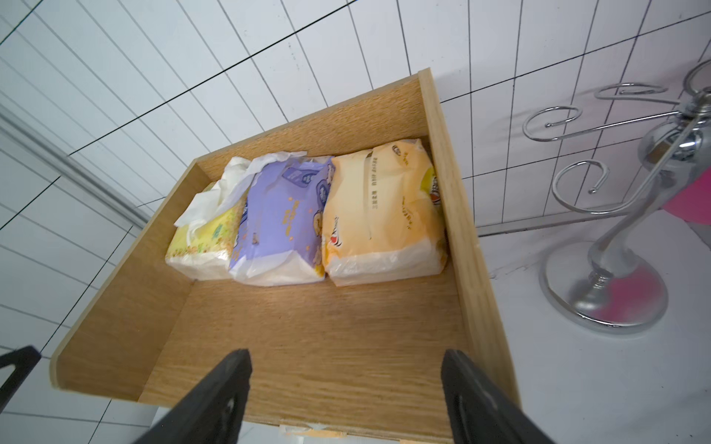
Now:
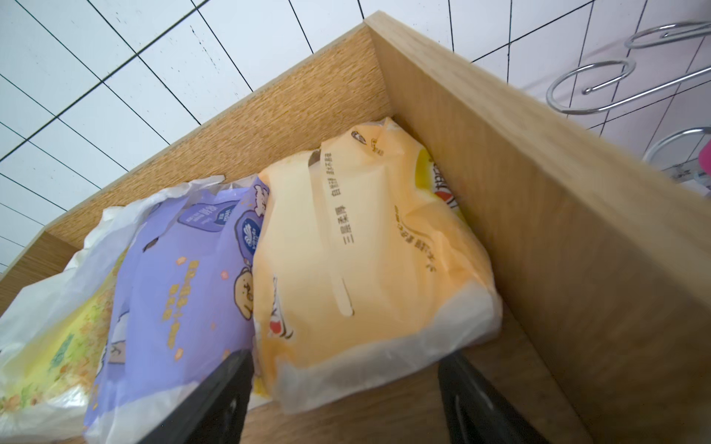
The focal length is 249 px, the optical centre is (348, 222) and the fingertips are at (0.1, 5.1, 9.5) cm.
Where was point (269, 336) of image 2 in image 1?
[329, 244]
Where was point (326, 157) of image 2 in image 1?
[374, 160]
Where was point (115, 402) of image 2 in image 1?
[253, 256]
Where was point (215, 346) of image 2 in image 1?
[304, 242]
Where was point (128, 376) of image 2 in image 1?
[261, 246]
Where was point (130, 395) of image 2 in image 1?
[261, 254]
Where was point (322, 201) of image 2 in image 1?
[366, 186]
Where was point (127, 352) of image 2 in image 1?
[259, 237]
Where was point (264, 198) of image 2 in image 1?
[332, 173]
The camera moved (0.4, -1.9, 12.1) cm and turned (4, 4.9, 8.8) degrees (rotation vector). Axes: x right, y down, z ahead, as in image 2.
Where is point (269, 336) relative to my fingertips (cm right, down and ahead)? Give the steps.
Same point in image 1: (329, 244)
Lens distortion: small, but non-square pixels can throw off triangulation
Estimated depth ≈ 10.1 cm
Right of the camera ≈ -3.2 cm
Down from the camera ≈ 4.3 cm
Offset = (right, down, depth) − fingertips = (-3.2, 4.3, 10.1) − (0.1, 5.1, 9.5) = (-3.3, -0.8, 0.6) cm
Is that point where the fingertips would close? maybe
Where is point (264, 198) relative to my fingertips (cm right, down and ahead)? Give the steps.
Same point in image 1: (332, 173)
Lens distortion: small
Corrected for the turn = (332, 173) rotated by (-4, -4.9, -8.8) degrees = (305, 195)
Shift in x = 305 − 264 = 41 px
Pixels from centre = 305 − 348 = -43 px
Depth = (focal length × move right − pixels from centre × move ahead) ÷ shift = (249 × 0.4 − (-43) × 12.1) ÷ 41 = (99.6 − (-520.3)) ÷ 41 = 619.9 ÷ 41 = 15.1 cm
Right of the camera ≈ -5.1 cm
Down from the camera ≈ -1.3 cm
Offset = (right, down, depth) − fingertips = (-5.1, -1.3, 15.1) − (0.1, 5.1, 9.5) = (-5.2, -6.4, 5.6) cm
Is that point where the fingertips would close? no
